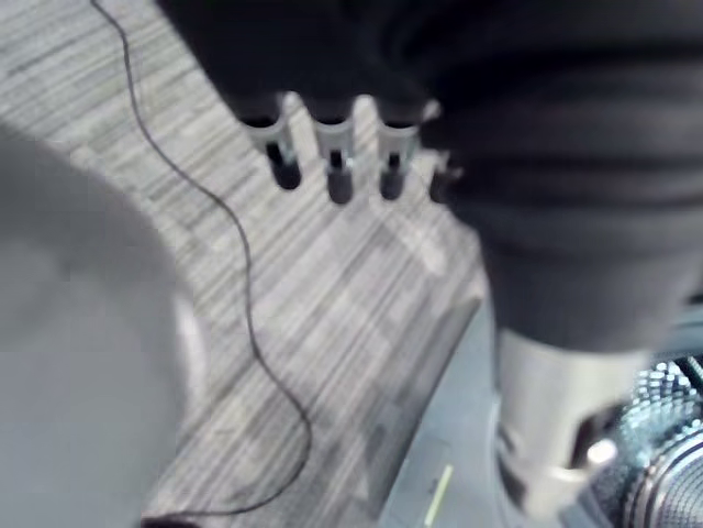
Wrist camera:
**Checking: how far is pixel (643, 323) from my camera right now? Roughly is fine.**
Somewhere near 8 centimetres.

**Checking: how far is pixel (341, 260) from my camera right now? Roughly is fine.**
Somewhere near 71 centimetres.

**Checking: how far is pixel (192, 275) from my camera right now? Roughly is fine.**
Somewhere near 57 centimetres.

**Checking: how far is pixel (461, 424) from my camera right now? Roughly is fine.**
Somewhere near 60 centimetres.

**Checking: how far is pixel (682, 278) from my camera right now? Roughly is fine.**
Somewhere near 7 centimetres.

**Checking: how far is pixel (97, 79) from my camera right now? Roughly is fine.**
Somewhere near 56 centimetres.

